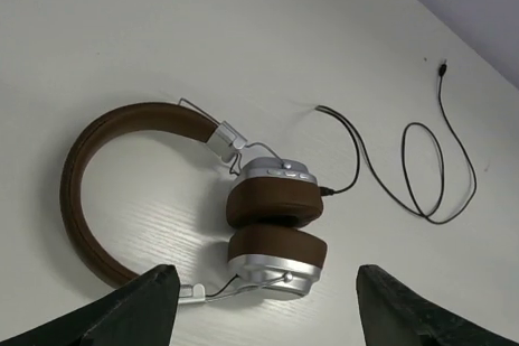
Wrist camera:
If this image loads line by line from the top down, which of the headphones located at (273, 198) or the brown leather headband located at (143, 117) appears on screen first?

The brown leather headband

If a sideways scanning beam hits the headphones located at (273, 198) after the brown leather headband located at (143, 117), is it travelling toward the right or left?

Right

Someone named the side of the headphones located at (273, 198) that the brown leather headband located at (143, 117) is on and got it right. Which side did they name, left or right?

Left

